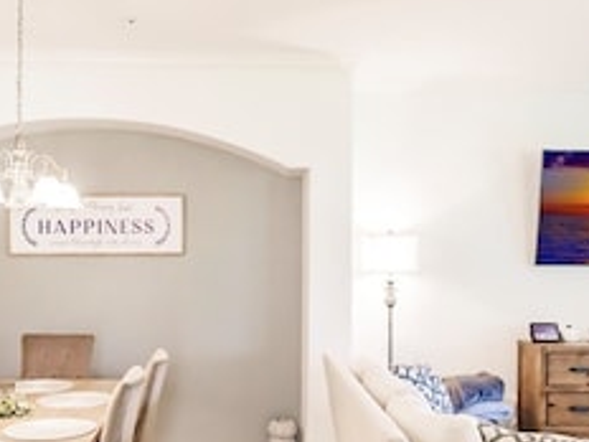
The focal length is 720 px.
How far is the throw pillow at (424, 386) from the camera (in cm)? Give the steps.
Edges: (399, 364), (454, 412)
Actual size ≈ 39.0 cm
Size in pixels = √((454 − 399)² + (412 − 364)²) = 73 px
Depth = focal length × actual size ÷ size in pixels = 720 × 39.0 ÷ 73 = 384.7 cm
